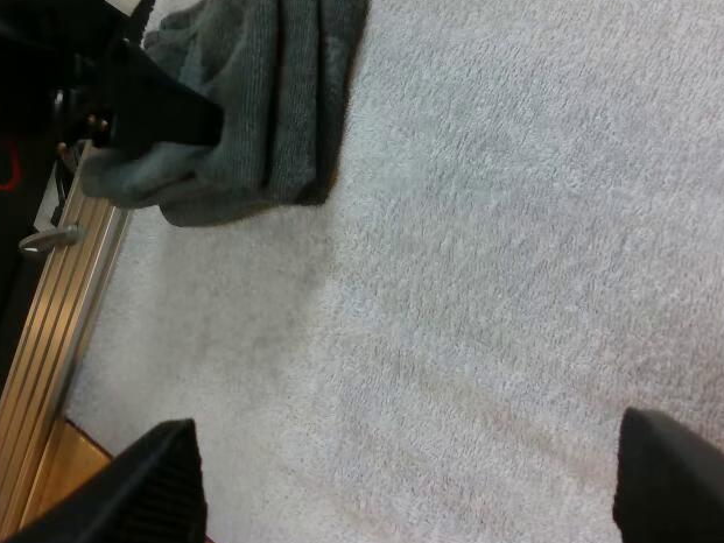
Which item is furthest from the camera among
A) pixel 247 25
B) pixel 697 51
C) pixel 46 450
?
pixel 46 450

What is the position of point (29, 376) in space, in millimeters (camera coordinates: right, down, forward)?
(-267, 85, 579)

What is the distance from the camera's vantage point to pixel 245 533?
420 mm

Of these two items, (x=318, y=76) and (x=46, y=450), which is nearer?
(x=318, y=76)

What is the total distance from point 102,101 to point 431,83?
174mm

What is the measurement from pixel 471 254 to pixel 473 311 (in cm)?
3.0

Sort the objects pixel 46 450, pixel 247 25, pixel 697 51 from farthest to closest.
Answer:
1. pixel 46 450
2. pixel 247 25
3. pixel 697 51

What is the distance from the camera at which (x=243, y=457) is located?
43.2 centimetres

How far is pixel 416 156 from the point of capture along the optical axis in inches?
15.64

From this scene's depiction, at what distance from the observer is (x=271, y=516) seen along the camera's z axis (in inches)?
16.16

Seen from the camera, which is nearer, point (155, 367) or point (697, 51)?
point (697, 51)

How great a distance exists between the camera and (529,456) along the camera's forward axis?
0.325m

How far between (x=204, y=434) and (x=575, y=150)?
28.3 centimetres

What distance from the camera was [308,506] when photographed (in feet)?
1.299

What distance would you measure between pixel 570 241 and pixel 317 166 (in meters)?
0.160

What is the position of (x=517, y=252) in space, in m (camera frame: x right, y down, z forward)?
(0.076, -0.009, 0.349)

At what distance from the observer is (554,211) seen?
13.48 inches

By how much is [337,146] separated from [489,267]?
0.431 ft

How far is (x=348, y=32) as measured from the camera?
1.400 feet

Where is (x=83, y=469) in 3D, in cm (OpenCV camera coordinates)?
(-20.7, 14.7, 53.2)

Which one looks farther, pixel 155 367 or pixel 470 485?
pixel 155 367

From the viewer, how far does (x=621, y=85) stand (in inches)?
13.15

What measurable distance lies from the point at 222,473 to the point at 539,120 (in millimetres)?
279
